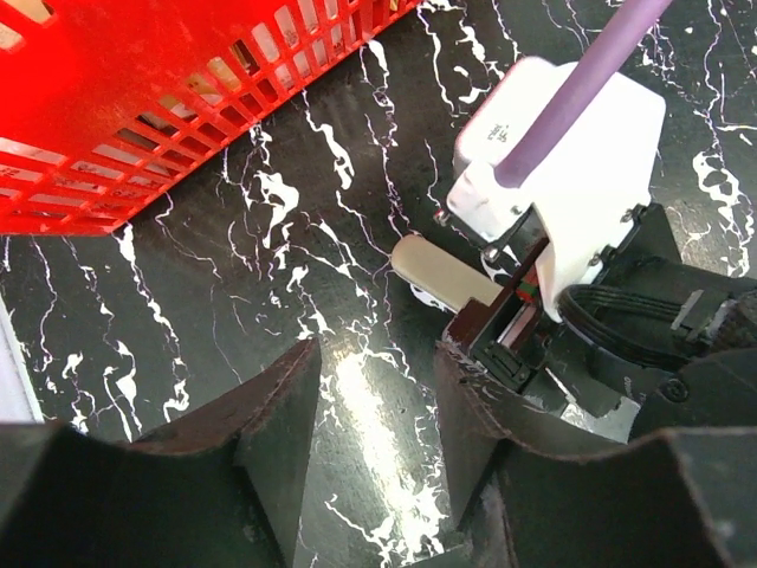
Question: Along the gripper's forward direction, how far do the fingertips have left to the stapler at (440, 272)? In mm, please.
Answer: About 118 millimetres

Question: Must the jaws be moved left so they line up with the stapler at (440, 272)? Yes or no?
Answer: No

